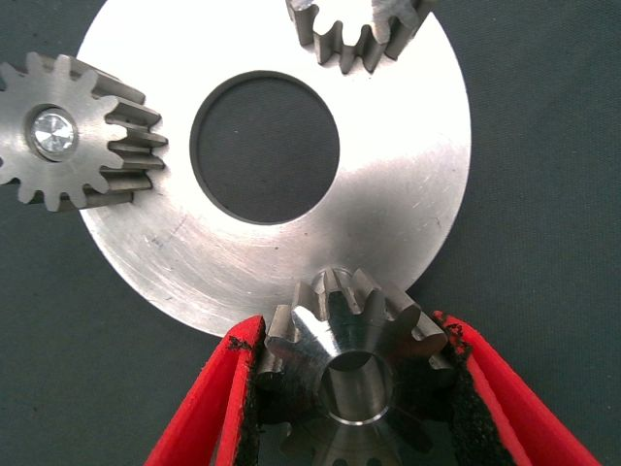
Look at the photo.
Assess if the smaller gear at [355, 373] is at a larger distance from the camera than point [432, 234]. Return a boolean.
false

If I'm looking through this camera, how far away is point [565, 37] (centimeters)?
around 12.4 cm

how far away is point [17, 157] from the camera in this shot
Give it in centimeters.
around 10.0 cm

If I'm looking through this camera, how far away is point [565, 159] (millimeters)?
around 129 mm

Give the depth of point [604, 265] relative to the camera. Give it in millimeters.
around 135 mm

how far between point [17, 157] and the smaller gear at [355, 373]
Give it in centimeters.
around 10.5 cm

